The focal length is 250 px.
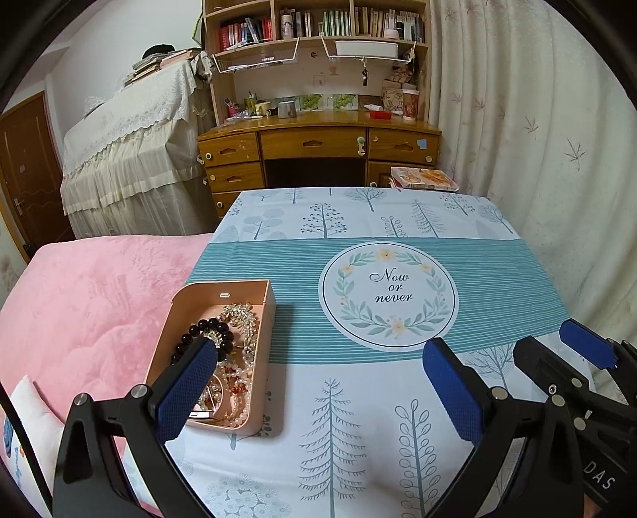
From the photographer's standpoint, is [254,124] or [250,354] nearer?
[250,354]

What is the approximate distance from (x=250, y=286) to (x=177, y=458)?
23.1 centimetres

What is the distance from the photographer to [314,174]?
1185 mm

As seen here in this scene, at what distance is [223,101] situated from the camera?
1.12 meters

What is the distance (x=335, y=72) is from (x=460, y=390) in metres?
1.64

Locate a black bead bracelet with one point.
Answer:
(197, 330)

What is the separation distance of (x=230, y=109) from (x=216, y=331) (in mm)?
1449

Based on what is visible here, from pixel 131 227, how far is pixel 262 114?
3.570 feet

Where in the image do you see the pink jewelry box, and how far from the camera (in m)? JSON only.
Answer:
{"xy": [263, 319], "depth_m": 0.255}

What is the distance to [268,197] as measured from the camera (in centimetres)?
55.3

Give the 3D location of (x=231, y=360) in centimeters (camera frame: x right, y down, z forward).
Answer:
(-9.7, 10.1, 25.2)

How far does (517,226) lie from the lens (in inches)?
19.61

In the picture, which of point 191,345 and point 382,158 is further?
point 382,158

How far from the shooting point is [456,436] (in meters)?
0.18

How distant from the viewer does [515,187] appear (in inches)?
19.49

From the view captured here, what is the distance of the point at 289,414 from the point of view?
21.9 cm

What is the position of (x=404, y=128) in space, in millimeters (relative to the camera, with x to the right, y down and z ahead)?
(383, -623, 897)

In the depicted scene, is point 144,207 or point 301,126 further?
point 144,207

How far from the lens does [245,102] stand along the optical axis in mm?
1235
